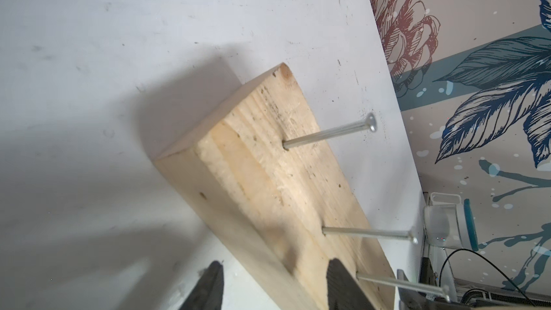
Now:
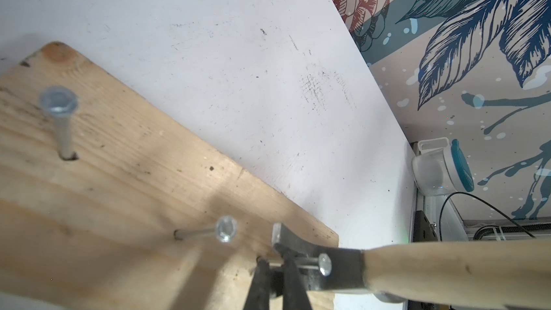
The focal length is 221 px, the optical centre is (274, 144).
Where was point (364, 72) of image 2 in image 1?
[398, 116]
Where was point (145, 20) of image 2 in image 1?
[273, 33]
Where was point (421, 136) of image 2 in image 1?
[433, 188]
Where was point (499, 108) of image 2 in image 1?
[512, 181]
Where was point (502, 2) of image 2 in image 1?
[534, 89]
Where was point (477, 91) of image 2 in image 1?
[494, 160]
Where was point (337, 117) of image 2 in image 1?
[378, 152]
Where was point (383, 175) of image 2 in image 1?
[403, 215]
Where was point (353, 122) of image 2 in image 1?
[388, 160]
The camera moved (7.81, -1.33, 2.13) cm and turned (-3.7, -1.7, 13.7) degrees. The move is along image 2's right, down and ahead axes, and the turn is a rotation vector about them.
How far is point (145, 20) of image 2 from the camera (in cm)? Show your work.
Same point in image 1: (273, 33)
Lens distortion: small, but non-square pixels can throw off triangulation
Depth by eye ≈ 16.5 cm
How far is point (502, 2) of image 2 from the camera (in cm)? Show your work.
Same point in image 1: (534, 89)
Lens distortion: small, but non-square pixels can throw off triangulation
Depth by eye ≈ 36.2 cm
